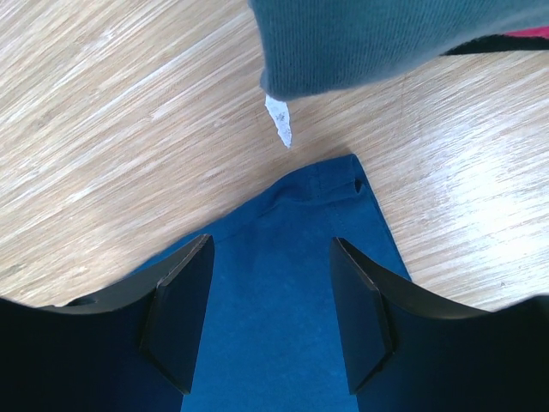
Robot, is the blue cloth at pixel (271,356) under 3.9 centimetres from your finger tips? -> No.
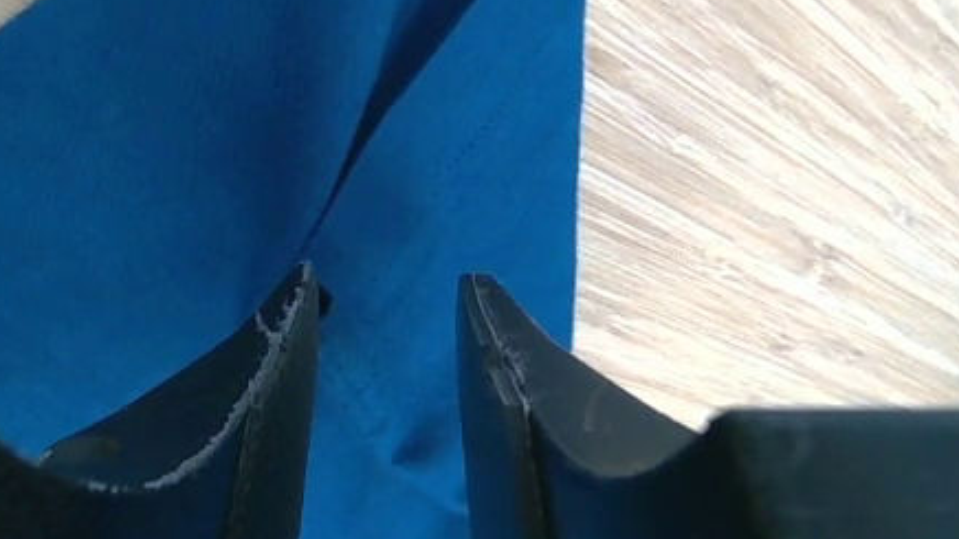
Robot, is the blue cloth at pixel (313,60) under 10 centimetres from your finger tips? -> Yes.
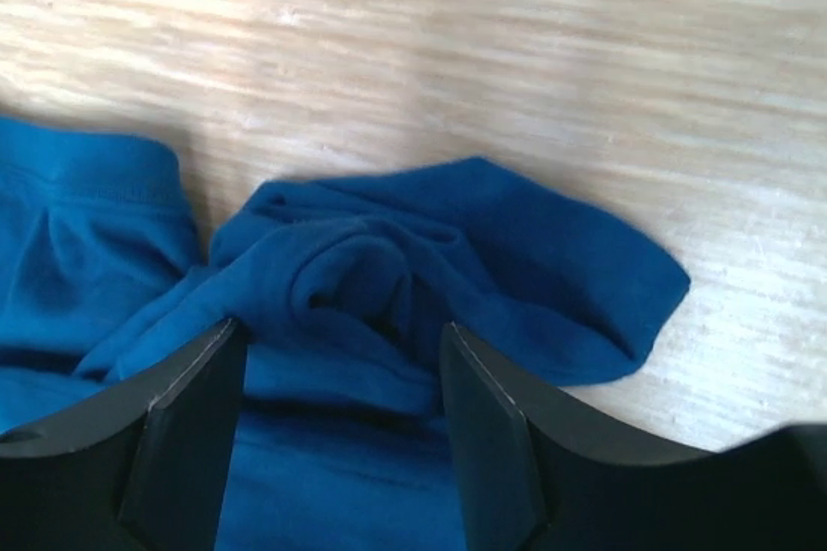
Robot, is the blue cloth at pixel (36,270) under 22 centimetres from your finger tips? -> Yes.
